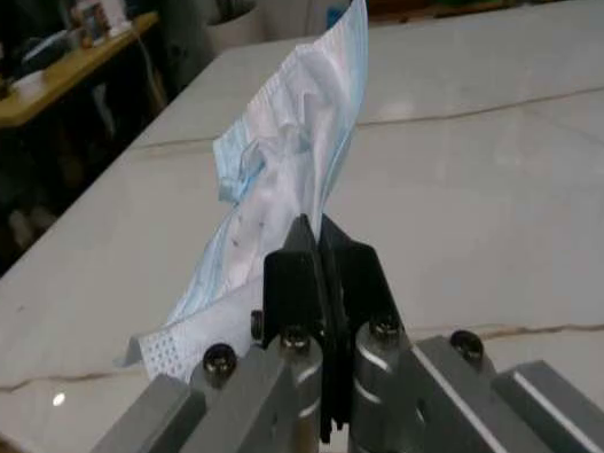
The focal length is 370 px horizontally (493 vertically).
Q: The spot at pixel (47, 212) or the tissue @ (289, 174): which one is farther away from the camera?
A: The spot at pixel (47, 212).
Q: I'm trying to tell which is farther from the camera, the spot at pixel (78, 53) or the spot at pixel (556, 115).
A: The spot at pixel (78, 53).
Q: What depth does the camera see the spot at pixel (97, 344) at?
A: Around 39.9 centimetres.
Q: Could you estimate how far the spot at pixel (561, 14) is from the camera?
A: Around 67.3 centimetres.
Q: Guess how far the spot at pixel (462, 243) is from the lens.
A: Around 38.5 centimetres.
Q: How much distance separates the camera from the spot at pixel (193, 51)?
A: Around 296.1 centimetres.
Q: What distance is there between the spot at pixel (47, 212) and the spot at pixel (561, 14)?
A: Around 215.2 centimetres.
